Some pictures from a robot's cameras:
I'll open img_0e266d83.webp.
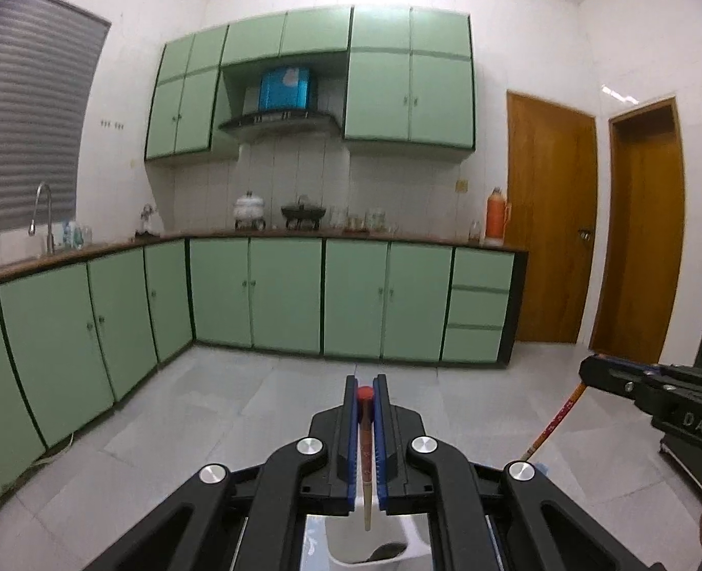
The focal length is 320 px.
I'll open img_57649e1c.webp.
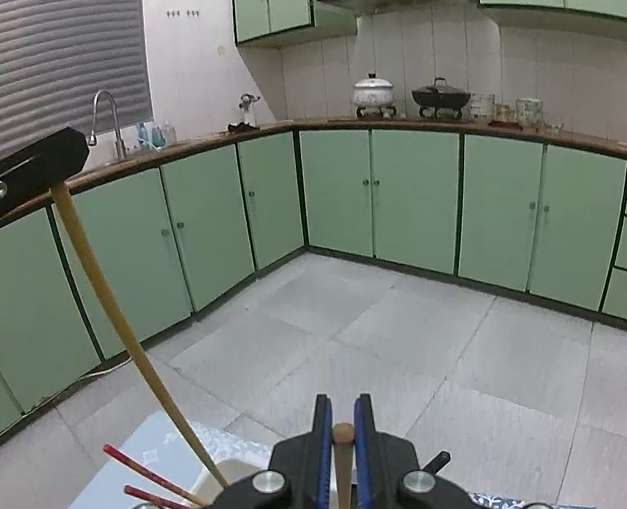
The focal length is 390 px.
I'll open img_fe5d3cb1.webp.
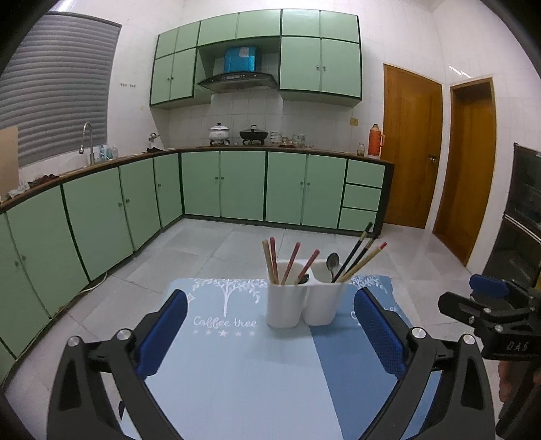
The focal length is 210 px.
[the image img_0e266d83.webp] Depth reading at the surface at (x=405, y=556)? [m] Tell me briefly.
Roughly 0.18 meters from the viewpoint.
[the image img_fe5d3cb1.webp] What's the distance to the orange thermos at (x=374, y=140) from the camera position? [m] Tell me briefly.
About 1.67 meters from the camera.
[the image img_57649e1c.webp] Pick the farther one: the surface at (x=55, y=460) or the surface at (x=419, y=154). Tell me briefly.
Probably the surface at (x=419, y=154).
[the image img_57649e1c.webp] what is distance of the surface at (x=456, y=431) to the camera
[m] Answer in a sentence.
I'd estimate 1.02 meters.
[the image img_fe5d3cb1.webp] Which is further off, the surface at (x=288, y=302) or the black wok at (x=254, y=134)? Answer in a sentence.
The black wok at (x=254, y=134) is the more distant one.
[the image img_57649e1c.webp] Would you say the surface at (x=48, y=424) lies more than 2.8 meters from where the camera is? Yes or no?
no
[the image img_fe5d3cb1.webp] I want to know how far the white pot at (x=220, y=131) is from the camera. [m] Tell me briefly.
Around 1.97 meters.
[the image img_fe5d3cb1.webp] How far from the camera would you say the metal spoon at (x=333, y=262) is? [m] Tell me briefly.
Approximately 0.39 meters.
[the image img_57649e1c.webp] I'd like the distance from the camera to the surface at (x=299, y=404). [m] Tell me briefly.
Estimated at 1.21 meters.
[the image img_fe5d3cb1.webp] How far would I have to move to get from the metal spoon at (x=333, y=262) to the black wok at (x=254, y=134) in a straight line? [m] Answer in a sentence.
That's roughly 1.86 meters.
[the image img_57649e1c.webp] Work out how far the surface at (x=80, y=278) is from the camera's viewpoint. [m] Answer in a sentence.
The camera is 1.31 meters from the surface at (x=80, y=278).
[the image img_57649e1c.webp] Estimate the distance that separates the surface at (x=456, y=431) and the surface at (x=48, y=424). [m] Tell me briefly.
~1.50 meters
